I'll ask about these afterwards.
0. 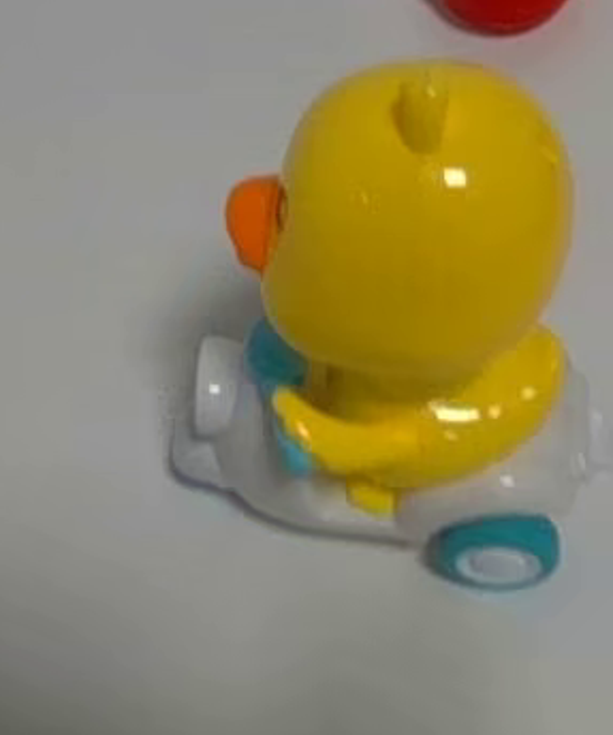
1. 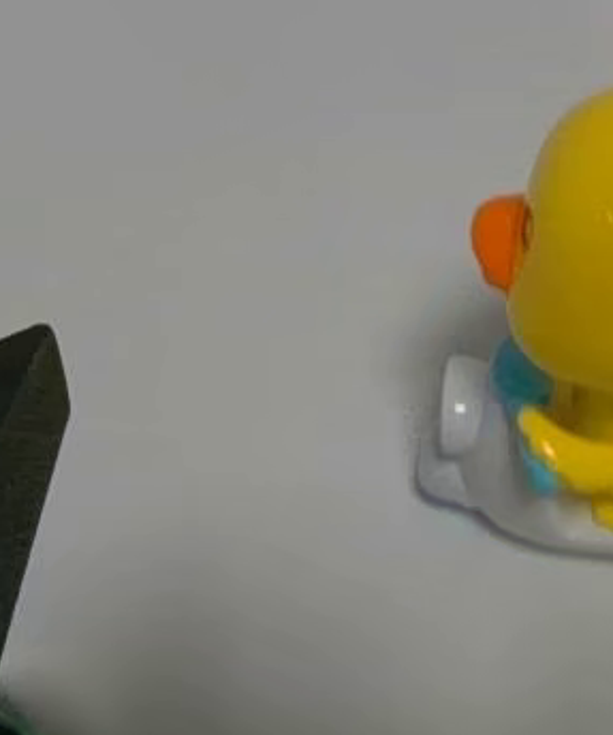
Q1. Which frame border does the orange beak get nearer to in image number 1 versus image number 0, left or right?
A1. right

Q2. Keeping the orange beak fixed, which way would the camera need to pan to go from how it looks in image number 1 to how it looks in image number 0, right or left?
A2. right

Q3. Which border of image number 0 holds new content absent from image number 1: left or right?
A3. right

